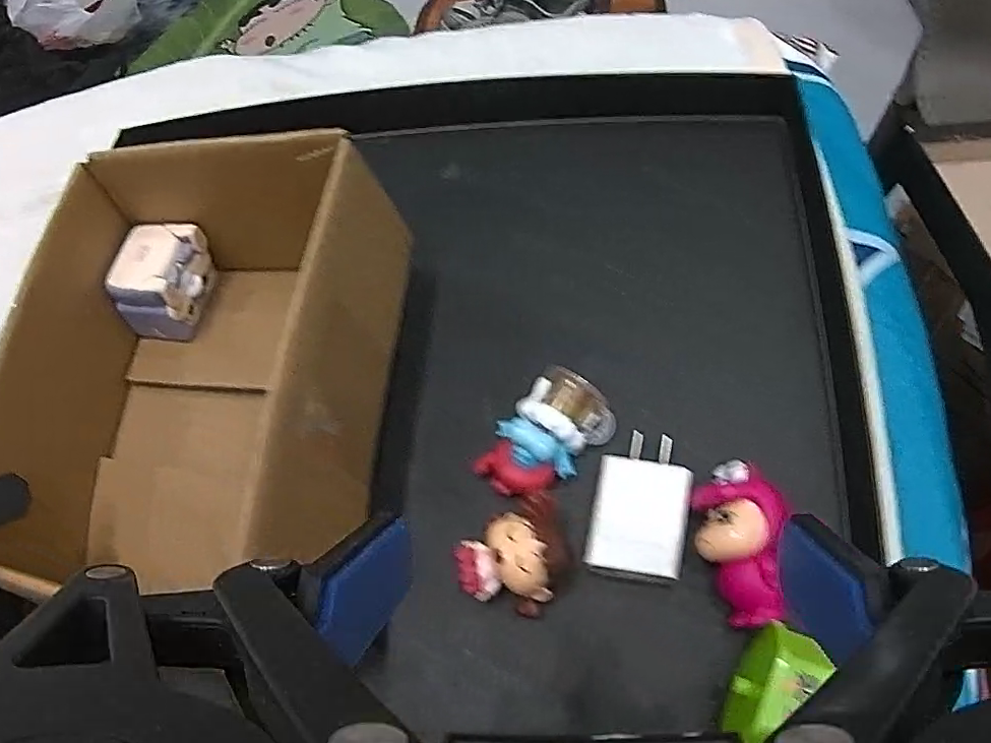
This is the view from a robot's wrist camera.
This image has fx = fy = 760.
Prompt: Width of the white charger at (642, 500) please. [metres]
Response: approximately 0.039 metres

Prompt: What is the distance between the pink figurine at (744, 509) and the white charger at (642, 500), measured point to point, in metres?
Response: approximately 0.043 metres

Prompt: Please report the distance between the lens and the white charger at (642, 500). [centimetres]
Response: approximately 30.9 centimetres

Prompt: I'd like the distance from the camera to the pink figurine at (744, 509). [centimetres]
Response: approximately 29.2 centimetres

